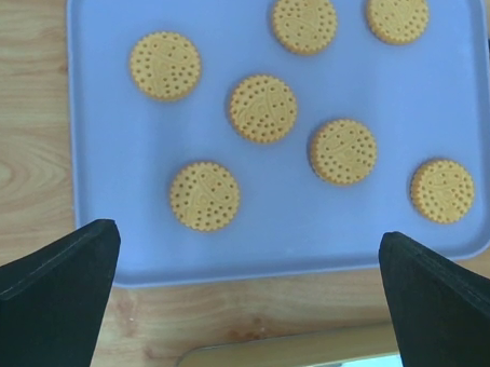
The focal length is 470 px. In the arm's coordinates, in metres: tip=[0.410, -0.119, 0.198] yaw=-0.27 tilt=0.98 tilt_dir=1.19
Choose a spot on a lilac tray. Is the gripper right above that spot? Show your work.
Lilac tray: at (309, 226)
Going straight down, the gripper lands at: (210, 229)
Error right in the picture: about 0.071 m
Error up in the picture: about 0.004 m
Picture right, in the arm's axes = (cos(yaw), sin(yaw)) = (cos(-0.27), sin(-0.27)) = (0.964, -0.267)
Picture up, in the arm's axes = (-sin(yaw), cos(yaw)) = (0.267, 0.964)
Move = error right * picture right + error up * picture up = 0.071 * (0.964, -0.267) + 0.004 * (0.267, 0.964) = (0.070, -0.015) m
Goal = tip + move = (0.410, -0.119) + (0.070, -0.015) = (0.480, -0.134) m
Length of the move = sqrt(0.070^2 + (-0.015)^2) = 0.072 m
Lined up (within 0.02 m)? 0.072 >= 0.02, so no
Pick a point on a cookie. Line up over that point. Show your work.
Cookie: at (165, 65)
Going straight down, the gripper lands at: (210, 229)
Error right in the picture: about -0.034 m
Error up in the picture: about 0.112 m
Picture right, in the arm's axes = (cos(yaw), sin(yaw)) = (cos(-0.27), sin(-0.27)) = (0.964, -0.267)
Picture up, in the arm's axes = (-sin(yaw), cos(yaw)) = (0.267, 0.964)
Move = error right * picture right + error up * picture up = -0.034 * (0.964, -0.267) + 0.112 * (0.267, 0.964) = (-0.003, 0.117) m
Goal = tip + move = (0.410, -0.119) + (-0.003, 0.117) = (0.407, -0.002) m
Length of the move = sqrt((-0.003)^2 + 0.117^2) = 0.117 m
Lined up before the move (within 0.02 m)? 0.117 >= 0.02, so no
